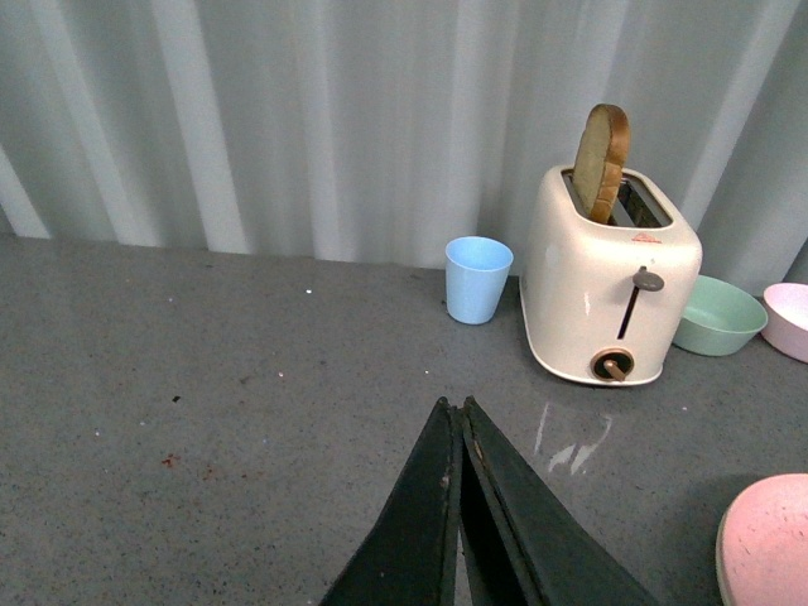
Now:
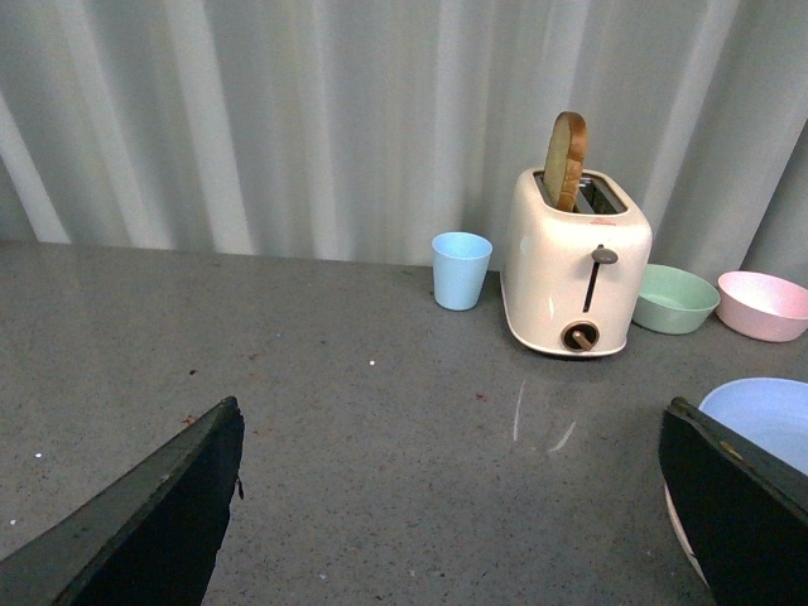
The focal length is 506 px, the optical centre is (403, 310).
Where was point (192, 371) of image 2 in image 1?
[176, 398]
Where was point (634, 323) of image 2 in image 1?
[671, 346]
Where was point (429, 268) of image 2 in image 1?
[441, 273]
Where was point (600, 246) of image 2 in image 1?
[642, 269]
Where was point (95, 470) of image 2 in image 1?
[59, 525]
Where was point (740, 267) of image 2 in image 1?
[786, 275]
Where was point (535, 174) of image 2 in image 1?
[564, 173]
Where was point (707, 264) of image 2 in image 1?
[750, 271]
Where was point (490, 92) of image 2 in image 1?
[513, 78]
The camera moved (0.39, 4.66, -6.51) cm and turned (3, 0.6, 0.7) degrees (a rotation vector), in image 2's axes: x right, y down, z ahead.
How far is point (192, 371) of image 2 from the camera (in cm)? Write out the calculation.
Match in image 1: (176, 398)
Lens distortion: small
Corrected for the turn = (176, 398) rotated by (-3, -0.6, -0.7) degrees = (168, 429)
Parallax in y = 429 - 371 = 58 px
Pixels from centre = 429 - 310 = 119 px
Depth = (focal length * move down - pixels from centre * move ahead) / parallax = (506 * 4.66 - 119 * (-6.51)) / 58 = (2357.96 - (-774.69)) / 58 = 3132.65 / 58 = 54.0 cm
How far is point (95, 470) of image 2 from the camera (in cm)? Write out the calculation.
Match in image 1: (59, 525)
Lens distortion: small
Corrected for the turn = (59, 525) rotated by (-3, -0.6, -0.7) degrees = (46, 563)
Parallax in y = 563 - 470 = 93 px
Pixels from centre = 563 - 310 = 253 px
Depth = (focal length * move down - pixels from centre * move ahead) / parallax = (506 * 4.66 - 253 * (-6.51)) / 93 = (2357.96 - (-1647.03)) / 93 = 4004.99 / 93 = 43.1 cm
